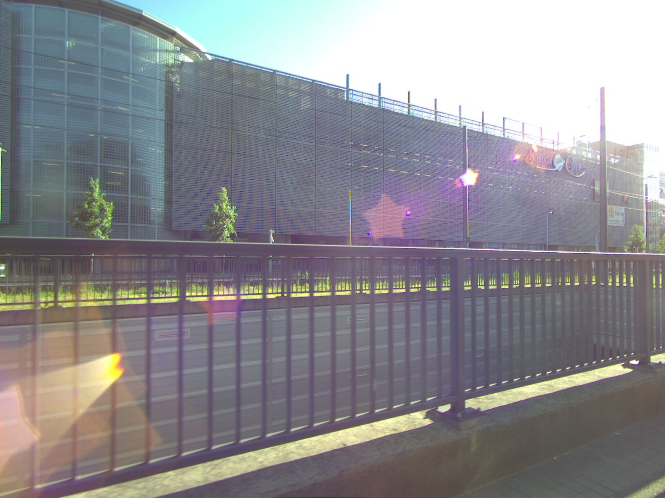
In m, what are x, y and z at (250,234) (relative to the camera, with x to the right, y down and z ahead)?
(-10.88, -1.80, 53.95)

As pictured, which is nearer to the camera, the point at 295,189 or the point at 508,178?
the point at 295,189

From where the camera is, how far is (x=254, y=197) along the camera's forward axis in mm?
48392

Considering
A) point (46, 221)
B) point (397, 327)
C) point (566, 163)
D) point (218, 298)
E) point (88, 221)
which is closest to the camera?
point (218, 298)

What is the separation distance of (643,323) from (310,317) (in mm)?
7796

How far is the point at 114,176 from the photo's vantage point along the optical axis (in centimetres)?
3902

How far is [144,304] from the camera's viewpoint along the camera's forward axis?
8.73m

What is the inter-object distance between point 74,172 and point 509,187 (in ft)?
209

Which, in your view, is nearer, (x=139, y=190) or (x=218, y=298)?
(x=218, y=298)

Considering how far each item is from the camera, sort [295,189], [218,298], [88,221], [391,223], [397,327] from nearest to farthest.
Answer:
[218,298]
[397,327]
[88,221]
[295,189]
[391,223]

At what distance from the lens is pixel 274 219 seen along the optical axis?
1913 inches

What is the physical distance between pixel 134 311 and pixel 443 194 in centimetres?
5972

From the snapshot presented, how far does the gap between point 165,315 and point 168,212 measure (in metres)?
37.1

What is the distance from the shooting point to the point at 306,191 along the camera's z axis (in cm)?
5204

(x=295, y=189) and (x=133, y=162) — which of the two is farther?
(x=295, y=189)

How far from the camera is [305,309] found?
10.7 m

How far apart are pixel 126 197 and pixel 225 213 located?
12198 mm

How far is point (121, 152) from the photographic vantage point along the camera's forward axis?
39.3 metres

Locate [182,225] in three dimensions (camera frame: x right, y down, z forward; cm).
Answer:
(-1591, -236, 4298)

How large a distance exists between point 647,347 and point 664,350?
0.63m

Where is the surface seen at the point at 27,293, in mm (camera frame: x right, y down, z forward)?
(-10583, 1473, 14000)

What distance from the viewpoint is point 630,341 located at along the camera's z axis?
12.5ft

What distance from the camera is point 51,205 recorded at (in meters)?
36.6
